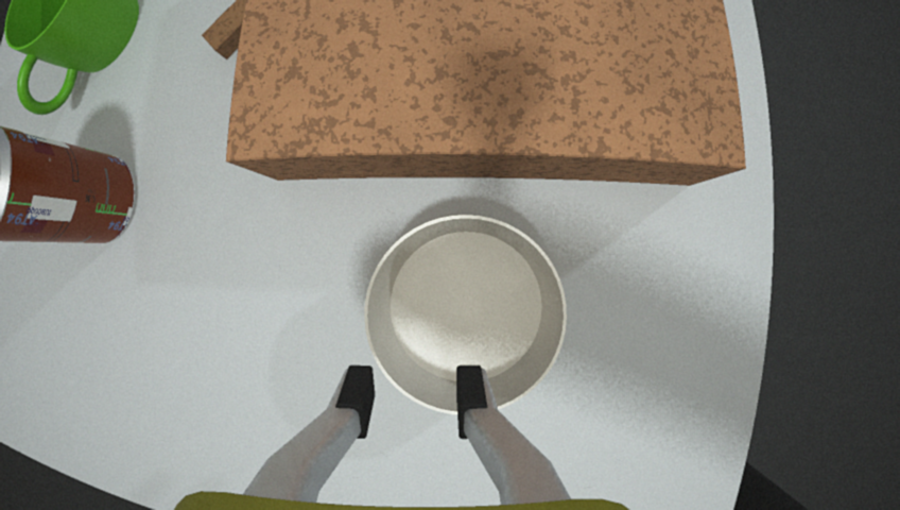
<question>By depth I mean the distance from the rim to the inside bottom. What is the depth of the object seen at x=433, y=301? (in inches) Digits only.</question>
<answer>1.6</answer>
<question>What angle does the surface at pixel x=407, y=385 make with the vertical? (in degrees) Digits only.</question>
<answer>3</answer>
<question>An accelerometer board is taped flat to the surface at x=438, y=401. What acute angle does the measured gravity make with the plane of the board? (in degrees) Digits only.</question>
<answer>3</answer>
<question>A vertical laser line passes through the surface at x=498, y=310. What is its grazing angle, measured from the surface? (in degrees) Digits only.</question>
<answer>90</answer>
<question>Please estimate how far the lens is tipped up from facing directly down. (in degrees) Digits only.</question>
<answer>3</answer>
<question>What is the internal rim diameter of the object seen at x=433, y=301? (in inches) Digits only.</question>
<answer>3.8</answer>
